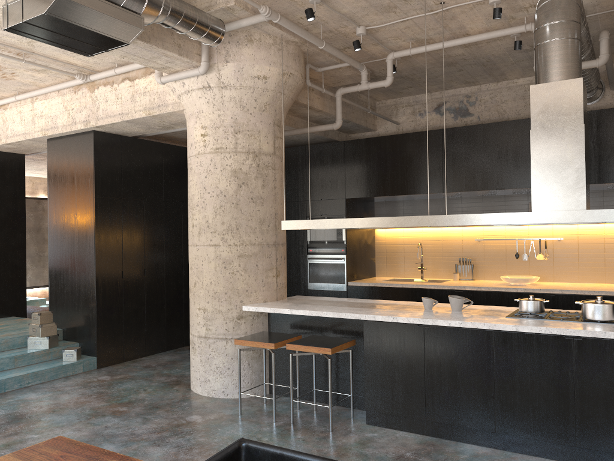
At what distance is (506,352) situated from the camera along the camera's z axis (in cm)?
397

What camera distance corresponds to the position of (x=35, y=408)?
518 centimetres

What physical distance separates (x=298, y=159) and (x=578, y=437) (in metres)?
5.55

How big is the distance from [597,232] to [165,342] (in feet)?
20.0

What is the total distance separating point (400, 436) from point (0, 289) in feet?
22.1

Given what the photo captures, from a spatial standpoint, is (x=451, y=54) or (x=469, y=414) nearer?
(x=469, y=414)

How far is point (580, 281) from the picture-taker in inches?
278

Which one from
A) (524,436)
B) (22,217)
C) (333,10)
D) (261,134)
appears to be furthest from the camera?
(22,217)

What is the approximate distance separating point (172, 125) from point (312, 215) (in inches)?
101

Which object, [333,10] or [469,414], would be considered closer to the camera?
[469,414]

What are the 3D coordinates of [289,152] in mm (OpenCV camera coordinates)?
(-267, -1212, 8299)

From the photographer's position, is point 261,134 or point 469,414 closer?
point 469,414

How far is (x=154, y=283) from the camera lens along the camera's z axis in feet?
24.7

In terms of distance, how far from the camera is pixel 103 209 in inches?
269

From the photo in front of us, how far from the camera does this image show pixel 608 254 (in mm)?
6898

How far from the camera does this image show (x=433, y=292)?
709 cm

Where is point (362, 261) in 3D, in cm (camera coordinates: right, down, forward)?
(86, 48, 822)

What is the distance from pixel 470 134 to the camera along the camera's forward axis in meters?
6.82

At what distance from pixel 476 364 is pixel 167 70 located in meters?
3.98

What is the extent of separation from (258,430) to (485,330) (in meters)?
2.05

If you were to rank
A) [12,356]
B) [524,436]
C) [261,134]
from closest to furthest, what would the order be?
1. [524,436]
2. [261,134]
3. [12,356]

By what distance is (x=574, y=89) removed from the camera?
3994 mm

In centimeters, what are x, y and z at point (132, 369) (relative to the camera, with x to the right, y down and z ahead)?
(-218, 174, 667)
